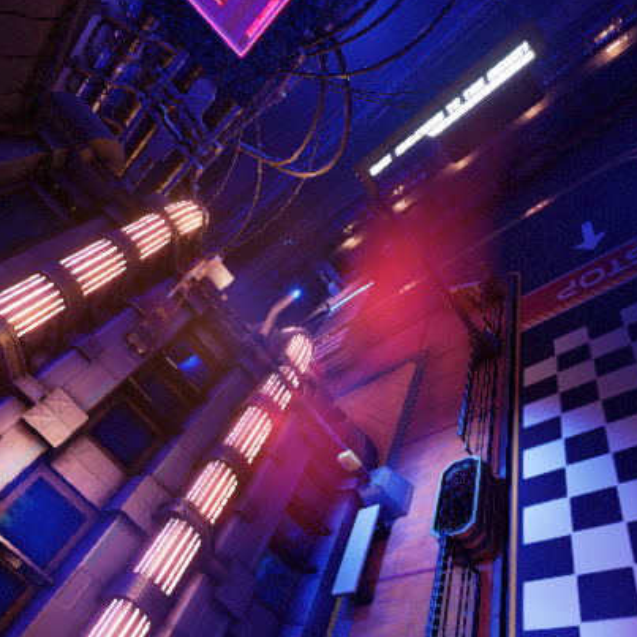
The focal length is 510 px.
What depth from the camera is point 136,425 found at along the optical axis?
10.5 meters

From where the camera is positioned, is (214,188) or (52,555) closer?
(52,555)

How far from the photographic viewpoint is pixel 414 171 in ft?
126

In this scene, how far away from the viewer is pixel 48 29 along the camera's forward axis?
9.94m

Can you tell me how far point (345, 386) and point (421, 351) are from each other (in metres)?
4.32

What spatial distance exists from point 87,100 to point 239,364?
11520 mm

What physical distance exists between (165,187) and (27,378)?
11.8m

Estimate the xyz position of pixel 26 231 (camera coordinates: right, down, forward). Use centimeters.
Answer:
(-625, -177, 1093)

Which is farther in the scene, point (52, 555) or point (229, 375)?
point (229, 375)

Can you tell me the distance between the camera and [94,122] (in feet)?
44.2

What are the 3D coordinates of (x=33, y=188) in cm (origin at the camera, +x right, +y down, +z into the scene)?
(-631, -277, 1148)

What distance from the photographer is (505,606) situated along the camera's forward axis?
851 cm

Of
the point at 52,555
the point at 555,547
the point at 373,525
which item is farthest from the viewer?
the point at 373,525

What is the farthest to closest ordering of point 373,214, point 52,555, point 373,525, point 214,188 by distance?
point 214,188, point 373,214, point 373,525, point 52,555

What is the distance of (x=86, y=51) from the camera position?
1693 cm

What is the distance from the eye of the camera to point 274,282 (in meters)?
46.0

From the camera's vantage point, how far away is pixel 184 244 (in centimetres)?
1346

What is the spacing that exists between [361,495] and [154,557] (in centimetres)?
619

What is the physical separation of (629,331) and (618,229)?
22.5 feet

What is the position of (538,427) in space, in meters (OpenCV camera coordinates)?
(5.32, 2.72, 12.20)

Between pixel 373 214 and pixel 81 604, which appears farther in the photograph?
pixel 373 214

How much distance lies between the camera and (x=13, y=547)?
23.6 feet

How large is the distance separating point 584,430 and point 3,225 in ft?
43.1
